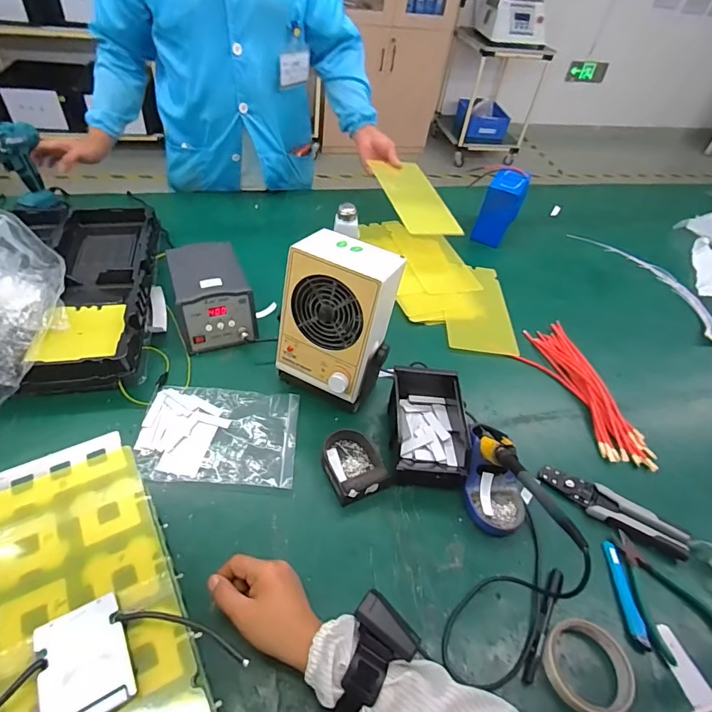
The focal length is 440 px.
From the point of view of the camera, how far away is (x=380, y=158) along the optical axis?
1.037 meters

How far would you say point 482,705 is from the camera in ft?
1.329

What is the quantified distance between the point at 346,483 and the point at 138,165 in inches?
97.21

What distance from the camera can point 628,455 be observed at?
69.8 centimetres

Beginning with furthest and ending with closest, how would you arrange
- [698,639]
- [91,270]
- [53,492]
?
1. [91,270]
2. [698,639]
3. [53,492]

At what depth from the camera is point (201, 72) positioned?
0.930m

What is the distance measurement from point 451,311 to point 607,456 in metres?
0.366

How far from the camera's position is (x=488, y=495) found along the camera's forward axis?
617 millimetres

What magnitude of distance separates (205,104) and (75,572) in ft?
3.172

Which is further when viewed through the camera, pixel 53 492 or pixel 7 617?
pixel 53 492

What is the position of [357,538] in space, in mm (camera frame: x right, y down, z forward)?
(1, 240, 571)

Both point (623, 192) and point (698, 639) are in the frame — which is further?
point (623, 192)

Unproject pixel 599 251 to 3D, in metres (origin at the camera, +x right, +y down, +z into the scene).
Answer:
(0.622, -0.268, 1.145)

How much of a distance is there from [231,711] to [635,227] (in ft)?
4.342

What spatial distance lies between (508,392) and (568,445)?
127mm

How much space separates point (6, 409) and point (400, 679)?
640mm

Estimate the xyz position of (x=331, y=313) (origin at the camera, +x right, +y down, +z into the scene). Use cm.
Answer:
(-3.6, -5.8, 60.5)

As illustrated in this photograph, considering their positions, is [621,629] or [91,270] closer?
[621,629]

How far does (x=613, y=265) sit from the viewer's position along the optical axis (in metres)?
1.113

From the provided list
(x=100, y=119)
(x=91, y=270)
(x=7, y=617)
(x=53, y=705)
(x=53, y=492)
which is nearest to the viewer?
(x=53, y=705)

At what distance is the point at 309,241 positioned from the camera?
1.944ft

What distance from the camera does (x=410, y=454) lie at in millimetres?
645

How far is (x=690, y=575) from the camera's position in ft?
1.985
